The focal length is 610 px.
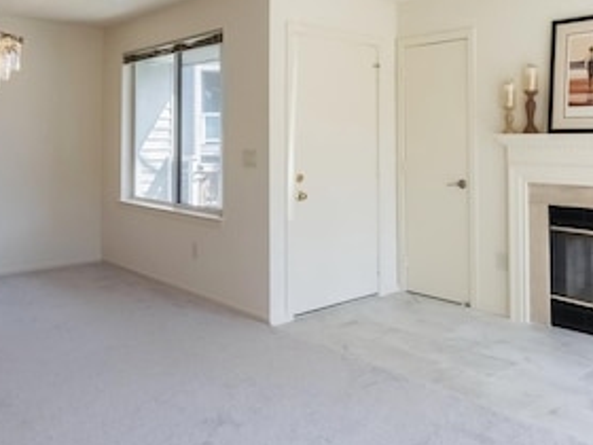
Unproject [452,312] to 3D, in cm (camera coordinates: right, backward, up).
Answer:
(114, -461, -63)

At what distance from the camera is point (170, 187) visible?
5.68m

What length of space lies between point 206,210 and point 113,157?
166 centimetres

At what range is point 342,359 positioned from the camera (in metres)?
3.70

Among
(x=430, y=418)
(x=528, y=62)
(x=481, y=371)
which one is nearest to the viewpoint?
(x=430, y=418)

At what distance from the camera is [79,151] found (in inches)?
246

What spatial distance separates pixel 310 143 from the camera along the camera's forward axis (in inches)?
177

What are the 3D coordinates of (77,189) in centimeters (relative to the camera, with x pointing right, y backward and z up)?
(-223, -630, 36)

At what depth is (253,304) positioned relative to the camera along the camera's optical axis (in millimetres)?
4536

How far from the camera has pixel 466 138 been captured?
458 centimetres

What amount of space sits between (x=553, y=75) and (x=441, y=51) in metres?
0.95

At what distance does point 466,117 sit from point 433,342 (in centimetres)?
169

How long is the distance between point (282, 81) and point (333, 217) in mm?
1113

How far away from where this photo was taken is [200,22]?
4.82m

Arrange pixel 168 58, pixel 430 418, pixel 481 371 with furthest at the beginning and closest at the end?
1. pixel 168 58
2. pixel 481 371
3. pixel 430 418

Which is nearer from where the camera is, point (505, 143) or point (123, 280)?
point (505, 143)

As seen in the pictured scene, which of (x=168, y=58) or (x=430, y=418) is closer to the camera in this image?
(x=430, y=418)

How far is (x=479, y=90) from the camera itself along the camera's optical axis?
4.44 m

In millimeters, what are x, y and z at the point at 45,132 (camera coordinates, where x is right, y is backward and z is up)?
(-2466, -6000, 907)

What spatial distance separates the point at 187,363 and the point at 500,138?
99.9 inches

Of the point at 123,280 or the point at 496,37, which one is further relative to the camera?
the point at 123,280

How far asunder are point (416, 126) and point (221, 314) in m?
2.11

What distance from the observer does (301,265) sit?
4540 millimetres
